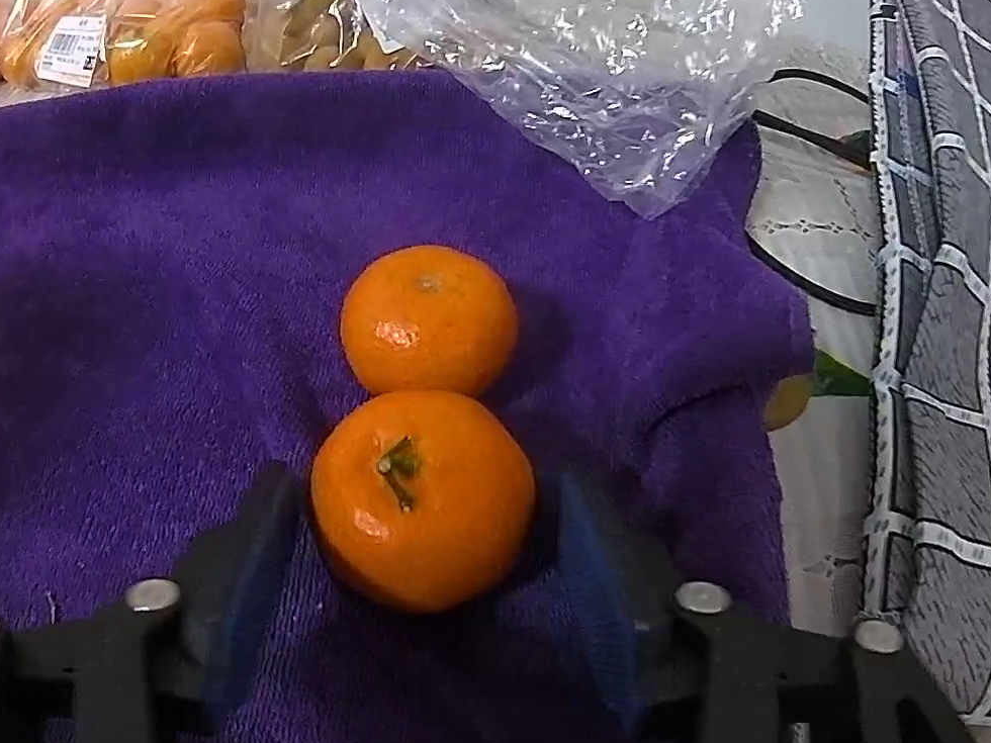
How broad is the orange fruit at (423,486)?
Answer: approximately 39 millimeters
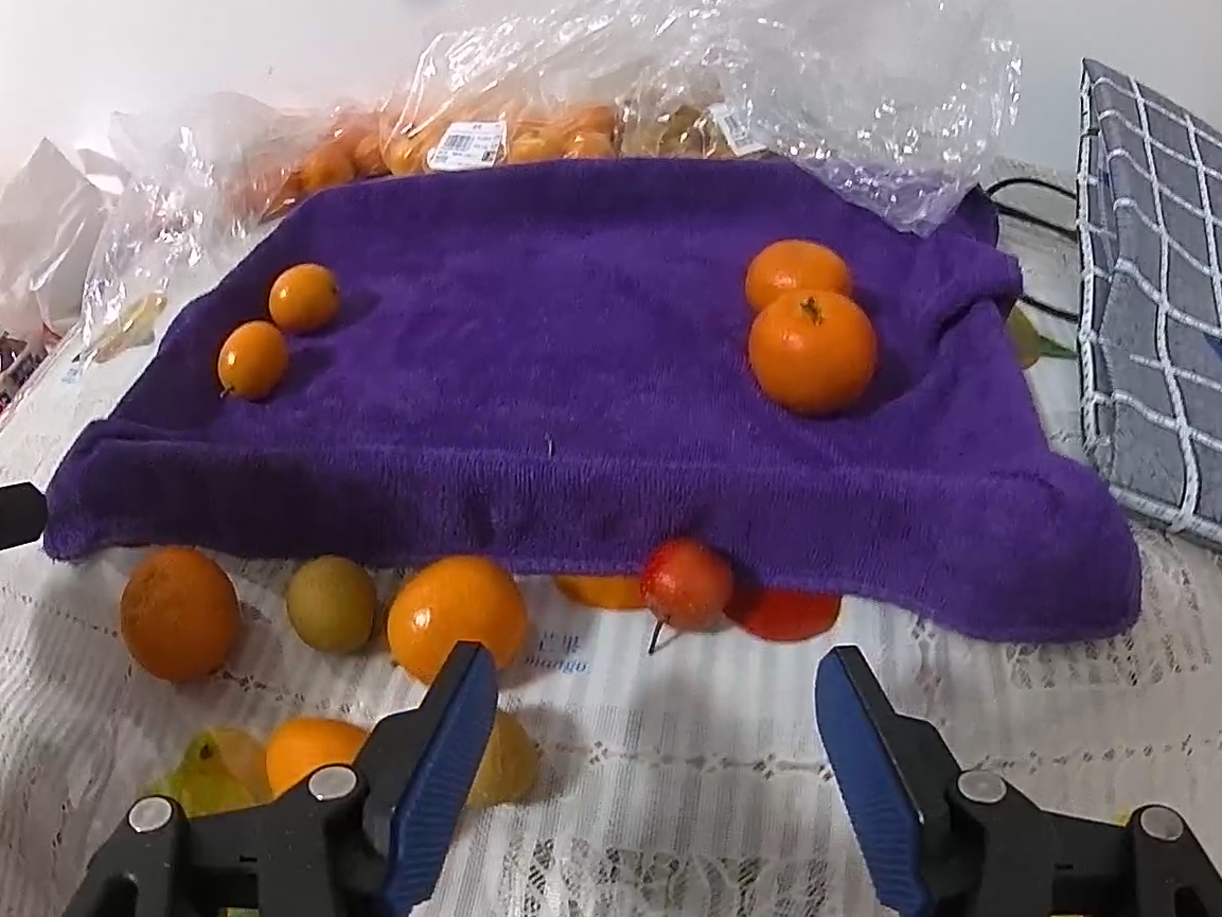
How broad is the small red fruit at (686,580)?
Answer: approximately 22 millimeters
